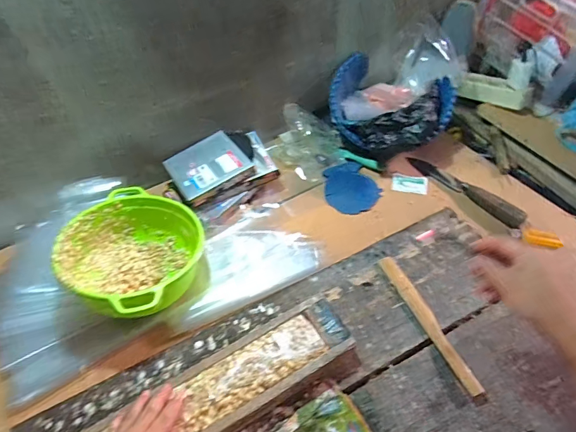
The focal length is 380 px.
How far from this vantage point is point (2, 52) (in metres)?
0.515

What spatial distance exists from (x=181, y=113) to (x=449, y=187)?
1.734 feet

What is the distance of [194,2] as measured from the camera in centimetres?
59.9

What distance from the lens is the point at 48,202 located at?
685mm

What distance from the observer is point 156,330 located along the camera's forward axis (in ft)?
1.874

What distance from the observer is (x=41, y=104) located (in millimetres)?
582

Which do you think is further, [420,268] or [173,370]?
[420,268]

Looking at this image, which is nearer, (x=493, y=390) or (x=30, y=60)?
(x=493, y=390)

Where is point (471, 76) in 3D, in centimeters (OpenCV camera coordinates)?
(40.4, -30.5, 83.6)

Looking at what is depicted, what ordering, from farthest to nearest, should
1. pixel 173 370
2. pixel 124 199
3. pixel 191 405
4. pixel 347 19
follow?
pixel 347 19 → pixel 124 199 → pixel 173 370 → pixel 191 405

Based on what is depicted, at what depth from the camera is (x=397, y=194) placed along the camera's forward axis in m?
0.746

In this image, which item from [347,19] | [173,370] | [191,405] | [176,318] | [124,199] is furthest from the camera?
[347,19]

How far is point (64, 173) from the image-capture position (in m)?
0.669

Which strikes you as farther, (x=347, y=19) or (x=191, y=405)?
(x=347, y=19)

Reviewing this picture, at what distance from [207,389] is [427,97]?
64.3 cm

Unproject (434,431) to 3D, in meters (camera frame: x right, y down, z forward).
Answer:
(0.175, 0.257, 0.454)

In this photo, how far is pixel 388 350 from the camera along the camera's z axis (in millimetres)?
506

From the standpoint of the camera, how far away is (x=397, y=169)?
788 mm

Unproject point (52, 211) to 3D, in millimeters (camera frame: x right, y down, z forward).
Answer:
(-429, -9, 693)

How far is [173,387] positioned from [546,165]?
30.79 inches

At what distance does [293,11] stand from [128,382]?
2.178ft

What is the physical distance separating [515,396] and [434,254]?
219 millimetres
